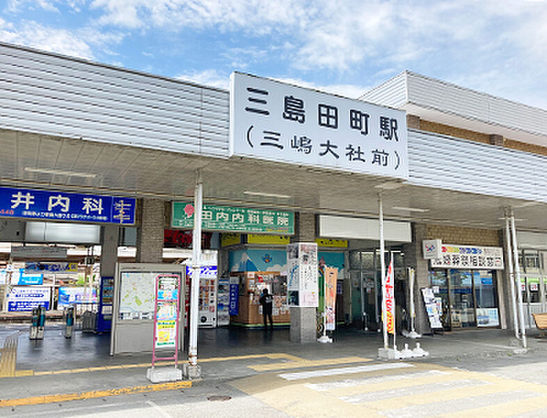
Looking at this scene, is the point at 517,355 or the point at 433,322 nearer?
the point at 517,355

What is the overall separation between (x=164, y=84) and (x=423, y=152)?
6.10 metres

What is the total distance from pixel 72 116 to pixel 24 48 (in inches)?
46.8

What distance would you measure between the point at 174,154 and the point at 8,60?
2852 millimetres

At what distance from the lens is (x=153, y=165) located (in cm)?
898

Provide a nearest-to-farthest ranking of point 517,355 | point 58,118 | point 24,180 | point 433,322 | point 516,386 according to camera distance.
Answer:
point 58,118
point 516,386
point 24,180
point 517,355
point 433,322

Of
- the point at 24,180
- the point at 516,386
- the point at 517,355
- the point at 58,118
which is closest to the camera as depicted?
the point at 58,118

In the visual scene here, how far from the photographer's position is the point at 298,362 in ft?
34.6

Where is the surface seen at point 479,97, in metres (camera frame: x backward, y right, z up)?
(-17.38, 7.85, 4.24)

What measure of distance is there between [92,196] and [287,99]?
575 centimetres

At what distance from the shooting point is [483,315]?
1812 centimetres

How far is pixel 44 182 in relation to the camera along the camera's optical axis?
1044 cm

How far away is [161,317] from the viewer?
9141mm

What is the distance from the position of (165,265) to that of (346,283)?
9710mm

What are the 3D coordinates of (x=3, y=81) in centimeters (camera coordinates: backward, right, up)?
(-673, -399, 188)

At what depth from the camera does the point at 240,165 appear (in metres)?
8.98

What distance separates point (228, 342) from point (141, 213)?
492 cm

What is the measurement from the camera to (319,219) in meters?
14.7

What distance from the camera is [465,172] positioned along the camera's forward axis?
11.2m

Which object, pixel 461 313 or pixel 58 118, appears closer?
pixel 58 118

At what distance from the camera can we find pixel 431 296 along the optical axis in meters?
16.4

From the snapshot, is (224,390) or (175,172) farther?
(175,172)

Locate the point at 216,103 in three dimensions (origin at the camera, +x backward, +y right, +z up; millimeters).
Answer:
(-8344, -1040, 1932)
